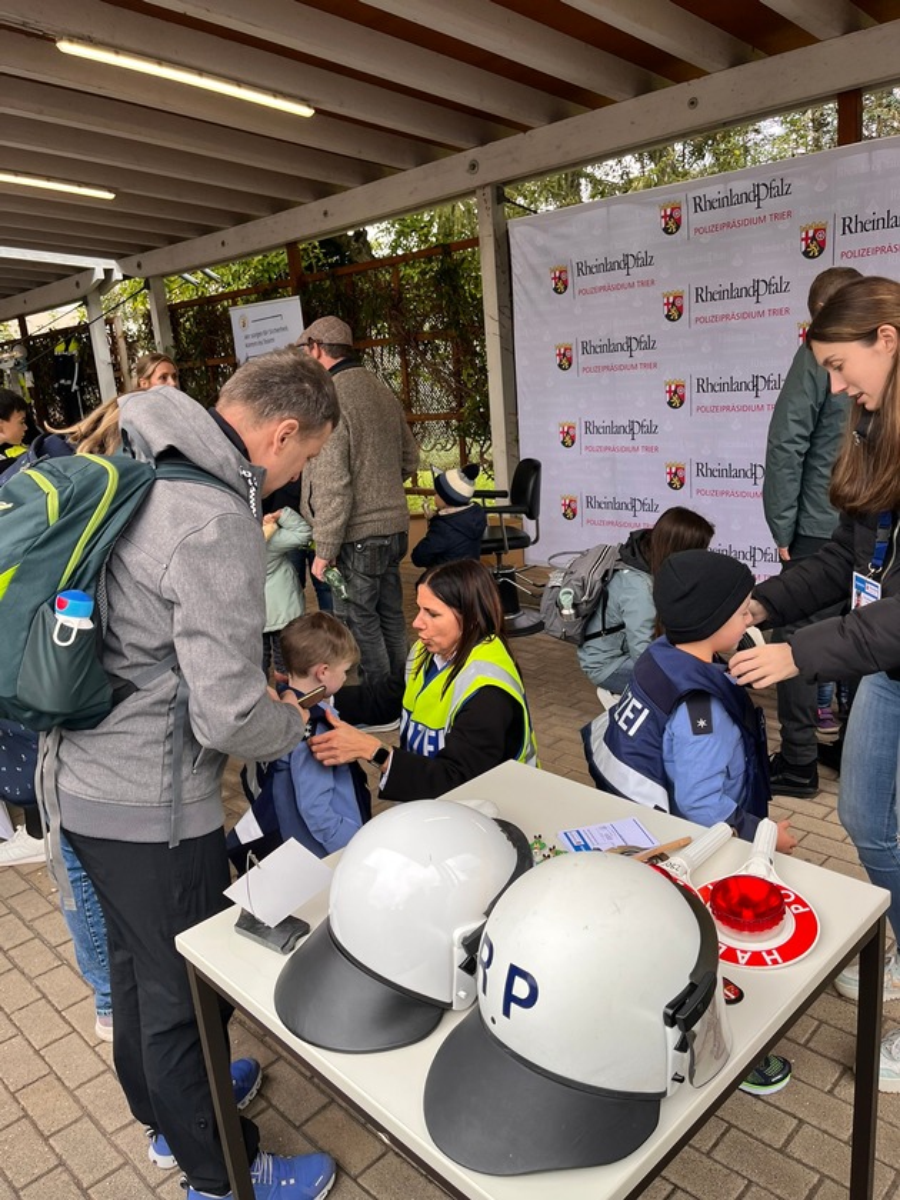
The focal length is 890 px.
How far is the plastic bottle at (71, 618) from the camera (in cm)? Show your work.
Opposite edges: (71, 589), (71, 645)
Actual span ≈ 8.4 cm
Span in the image = 645 - 589 = 56 px
Distance = focal length × actual span / span in the image = 890 × 8.4 / 56 = 133.5 cm
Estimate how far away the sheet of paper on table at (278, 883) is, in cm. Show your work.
Opposite edges: (246, 912), (317, 857)
Actual span ≈ 14.3 cm
Span in the image = √((317 - 246)² + (912 - 857)²) = 90 px
Distance = focal length × actual span / span in the image = 890 × 14.3 / 90 = 141.4 cm
